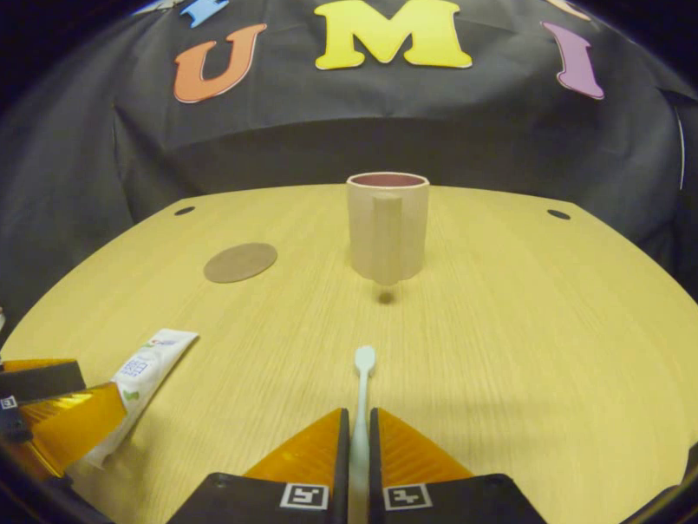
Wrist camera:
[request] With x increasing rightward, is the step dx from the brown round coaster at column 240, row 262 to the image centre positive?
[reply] Yes.
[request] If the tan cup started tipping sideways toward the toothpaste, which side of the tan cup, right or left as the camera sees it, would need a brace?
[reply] Left.
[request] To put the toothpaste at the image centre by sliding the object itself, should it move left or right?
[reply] Right.
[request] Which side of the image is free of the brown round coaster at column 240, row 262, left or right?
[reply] Right.
